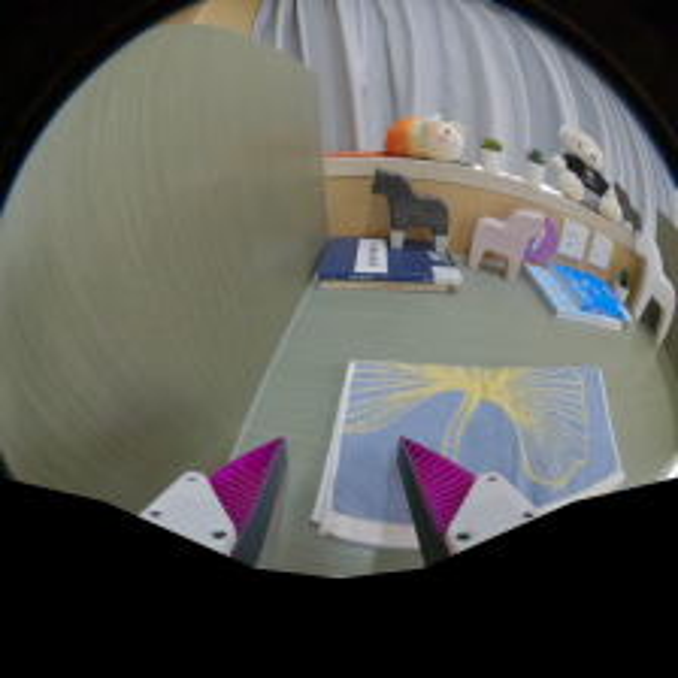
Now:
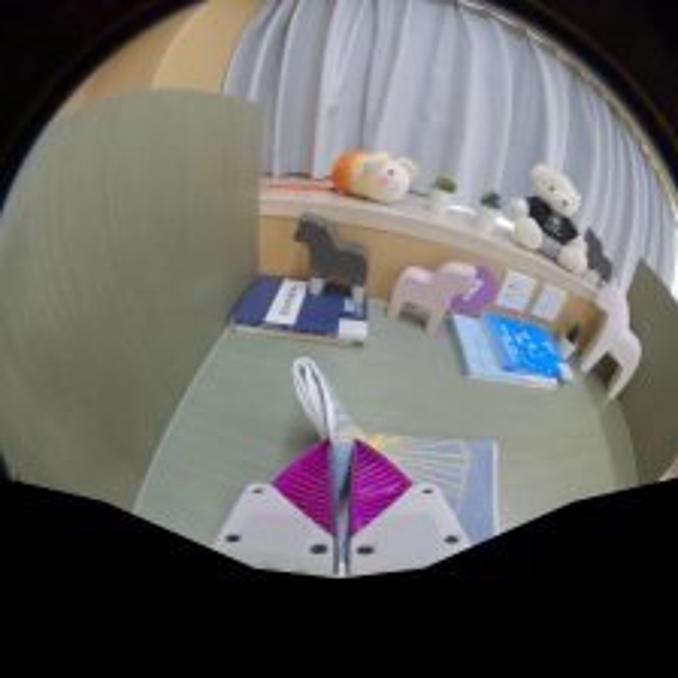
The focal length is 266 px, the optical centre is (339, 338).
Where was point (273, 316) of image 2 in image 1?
[363, 267]
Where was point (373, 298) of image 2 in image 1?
[451, 252]
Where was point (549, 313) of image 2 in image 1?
[601, 261]
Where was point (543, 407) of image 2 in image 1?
[616, 344]
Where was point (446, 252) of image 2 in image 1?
[510, 203]
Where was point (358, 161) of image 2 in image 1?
[414, 124]
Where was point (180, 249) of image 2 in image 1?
[268, 185]
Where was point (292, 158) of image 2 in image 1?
[330, 139]
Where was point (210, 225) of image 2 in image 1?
[291, 171]
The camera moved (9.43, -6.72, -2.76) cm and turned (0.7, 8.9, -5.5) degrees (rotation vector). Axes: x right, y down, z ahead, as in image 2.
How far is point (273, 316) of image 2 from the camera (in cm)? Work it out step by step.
Match in image 1: (363, 267)
Lens distortion: small
Without the rotation = (363, 267) rotated by (-0.7, -8.9, 5.5) degrees = (328, 271)
Shift in x = 328 - 273 = 55 px
Pixels from centre = 328 - 339 = -11 px
Depth = (focal length * move right - pixels from centre * move ahead) / shift = (266 * 9.43 - (-11) * (-2.76)) / 55 = (2508.38 - 30.36) / 55 = 2478.02 / 55 = 45.1 cm
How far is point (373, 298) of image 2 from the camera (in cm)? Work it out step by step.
Match in image 1: (451, 252)
Lens distortion: too large to triangulate
Depth by eye ~ 57.0 cm
